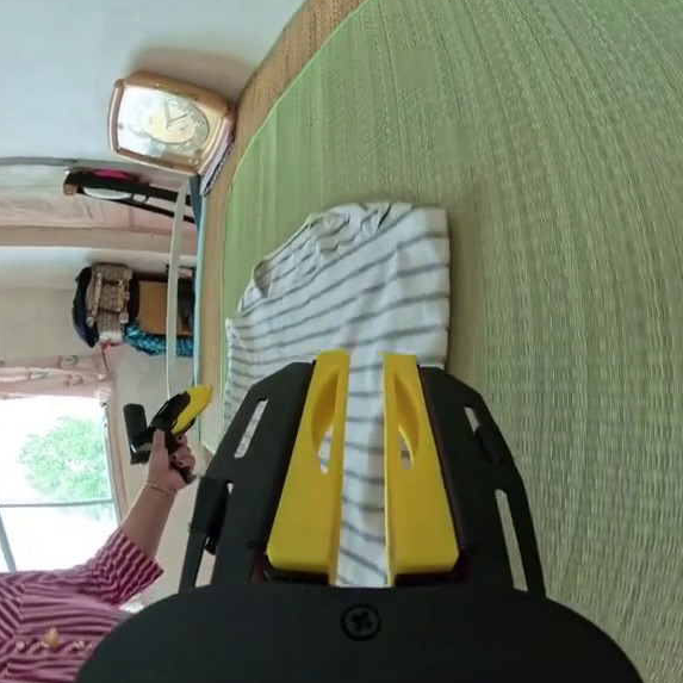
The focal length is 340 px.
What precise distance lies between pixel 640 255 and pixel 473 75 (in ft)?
0.576

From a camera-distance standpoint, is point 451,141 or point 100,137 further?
point 100,137

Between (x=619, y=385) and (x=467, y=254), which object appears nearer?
(x=619, y=385)

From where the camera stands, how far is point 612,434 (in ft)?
0.390

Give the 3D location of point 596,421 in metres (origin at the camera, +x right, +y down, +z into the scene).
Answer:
(0.120, 0.036, 0.126)

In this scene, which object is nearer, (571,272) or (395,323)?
(571,272)

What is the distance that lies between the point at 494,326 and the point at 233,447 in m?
0.154

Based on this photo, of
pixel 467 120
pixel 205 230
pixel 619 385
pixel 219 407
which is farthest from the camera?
pixel 205 230

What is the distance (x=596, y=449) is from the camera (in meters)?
0.124

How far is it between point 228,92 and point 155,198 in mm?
509

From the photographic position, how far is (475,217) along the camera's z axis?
0.191 m

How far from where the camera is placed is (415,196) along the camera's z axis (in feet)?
0.774

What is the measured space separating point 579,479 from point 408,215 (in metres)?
0.198

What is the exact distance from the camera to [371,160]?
28.4cm

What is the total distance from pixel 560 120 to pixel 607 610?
263 millimetres

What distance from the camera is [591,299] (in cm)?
13.2

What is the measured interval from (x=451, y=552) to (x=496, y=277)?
0.526 ft

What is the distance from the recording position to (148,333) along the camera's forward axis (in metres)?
1.904

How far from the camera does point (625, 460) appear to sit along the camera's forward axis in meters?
0.112

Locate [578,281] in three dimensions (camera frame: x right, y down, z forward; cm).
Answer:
(11.6, -3.1, 13.8)

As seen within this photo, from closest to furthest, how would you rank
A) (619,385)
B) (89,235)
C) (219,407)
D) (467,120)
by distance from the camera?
(619,385)
(467,120)
(219,407)
(89,235)

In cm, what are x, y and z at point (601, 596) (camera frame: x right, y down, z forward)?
(12.7, 12.5, 10.3)

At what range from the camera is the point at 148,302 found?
1.894 meters
